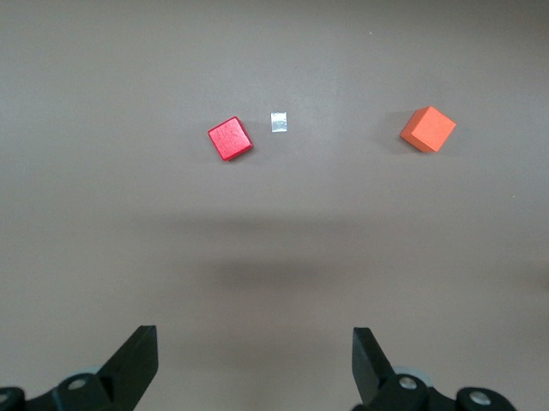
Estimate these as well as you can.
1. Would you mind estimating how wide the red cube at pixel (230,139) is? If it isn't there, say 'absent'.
5.0 centimeters
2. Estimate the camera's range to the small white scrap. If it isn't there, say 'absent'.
53.1 centimeters
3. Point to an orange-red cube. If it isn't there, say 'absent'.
(427,129)
